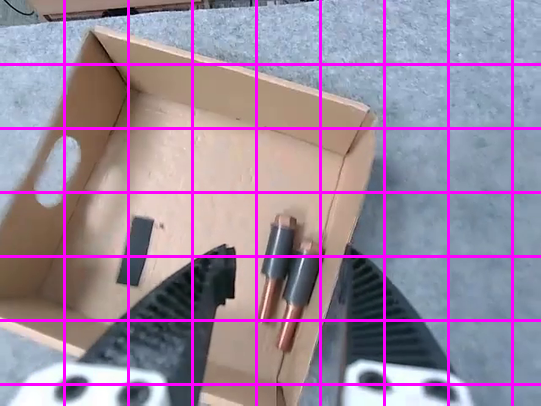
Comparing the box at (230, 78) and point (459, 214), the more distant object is point (459, 214).
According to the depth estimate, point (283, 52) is 30.2 centimeters from the camera.
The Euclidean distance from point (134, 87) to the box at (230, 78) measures 9.2 centimeters.
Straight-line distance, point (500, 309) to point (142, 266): 25.2 centimeters.
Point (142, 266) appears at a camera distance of 27.0 centimeters.
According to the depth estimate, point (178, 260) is 27.1 centimeters from the camera.
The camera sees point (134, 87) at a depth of 28.6 centimeters.
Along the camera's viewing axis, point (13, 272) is 23.4 centimeters out.
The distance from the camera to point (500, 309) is 26.8 centimeters.
